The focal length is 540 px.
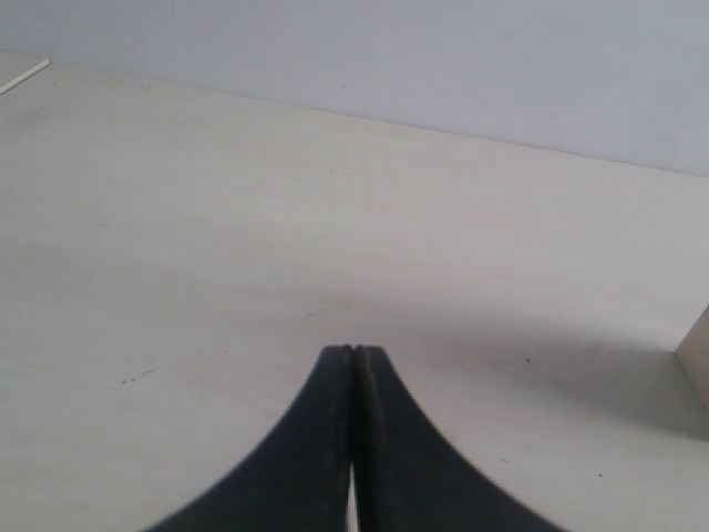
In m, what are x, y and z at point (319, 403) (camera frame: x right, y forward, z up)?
(-0.005, 0.090, -0.027)

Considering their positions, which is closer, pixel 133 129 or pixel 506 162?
pixel 133 129

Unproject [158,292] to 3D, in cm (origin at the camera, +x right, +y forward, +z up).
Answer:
(-13.4, 37.9, -3.5)

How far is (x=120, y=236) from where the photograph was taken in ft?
1.376

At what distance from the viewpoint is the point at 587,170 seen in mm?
654

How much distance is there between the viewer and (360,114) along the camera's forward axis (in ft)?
2.207

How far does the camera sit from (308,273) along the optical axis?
1.373 feet

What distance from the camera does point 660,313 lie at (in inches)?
17.63

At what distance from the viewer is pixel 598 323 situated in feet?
1.393

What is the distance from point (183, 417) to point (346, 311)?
13.3 centimetres

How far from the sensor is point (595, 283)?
46.8 cm

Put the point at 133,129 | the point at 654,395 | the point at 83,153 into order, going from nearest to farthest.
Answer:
the point at 654,395
the point at 83,153
the point at 133,129

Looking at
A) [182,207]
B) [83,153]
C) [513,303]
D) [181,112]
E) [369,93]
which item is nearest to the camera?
[513,303]

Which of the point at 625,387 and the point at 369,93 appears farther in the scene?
the point at 369,93

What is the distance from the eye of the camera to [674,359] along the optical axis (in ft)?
1.328

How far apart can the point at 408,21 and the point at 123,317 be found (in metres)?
0.437

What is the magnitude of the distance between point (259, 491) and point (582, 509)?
0.289 metres

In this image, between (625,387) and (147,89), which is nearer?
(625,387)

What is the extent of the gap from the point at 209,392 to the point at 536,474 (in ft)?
0.626

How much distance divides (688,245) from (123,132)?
574 millimetres

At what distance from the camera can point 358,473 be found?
0.326 ft

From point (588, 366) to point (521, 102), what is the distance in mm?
367

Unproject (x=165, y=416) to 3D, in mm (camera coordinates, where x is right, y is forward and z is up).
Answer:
(-103, 302, -96)
